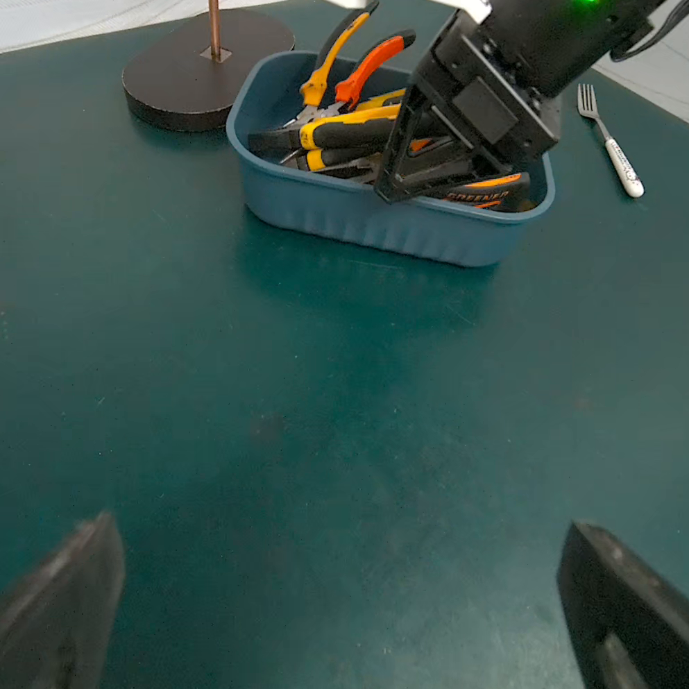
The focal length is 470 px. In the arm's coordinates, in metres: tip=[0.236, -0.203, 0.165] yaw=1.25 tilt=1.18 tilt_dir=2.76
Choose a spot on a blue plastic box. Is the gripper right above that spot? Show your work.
Blue plastic box: pixel (301, 201)
Spot straight below the gripper: (292, 642)
Gap right in the image: about -0.013 m
Gap up in the image: about 0.240 m
Image right, in the arm's axes = (cos(yaw), sin(yaw)) = (cos(1.25), sin(1.25)) = (0.315, 0.949)
Image up, in the arm's axes = (-sin(yaw), cos(yaw)) = (-0.949, 0.315)
Move = gap right * image right + gap up * image up = -0.013 * (0.315, 0.949) + 0.240 * (-0.949, 0.315) = (-0.232, 0.063) m
Goal = tip + move = (0.236, -0.203) + (-0.232, 0.063) = (0.004, -0.140) m
Length of the move = sqrt((-0.232)^2 + 0.063^2) = 0.240 m
Lined up (within 0.02 m)? 0.240 >= 0.02, so no
